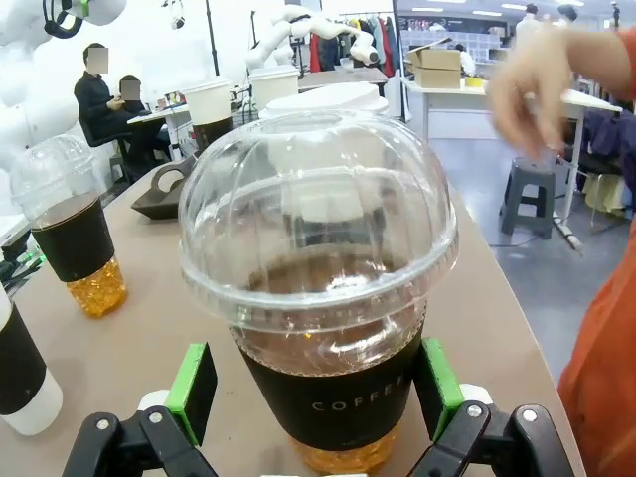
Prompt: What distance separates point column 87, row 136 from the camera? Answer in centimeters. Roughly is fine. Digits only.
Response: 239

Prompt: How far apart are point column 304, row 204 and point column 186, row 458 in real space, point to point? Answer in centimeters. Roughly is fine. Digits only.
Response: 7

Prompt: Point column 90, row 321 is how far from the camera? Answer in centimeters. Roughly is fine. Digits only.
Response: 31

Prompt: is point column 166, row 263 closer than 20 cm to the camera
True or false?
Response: false

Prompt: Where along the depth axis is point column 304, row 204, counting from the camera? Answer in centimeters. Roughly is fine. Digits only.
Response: 8

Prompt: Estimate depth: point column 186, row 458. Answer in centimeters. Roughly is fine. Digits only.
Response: 7

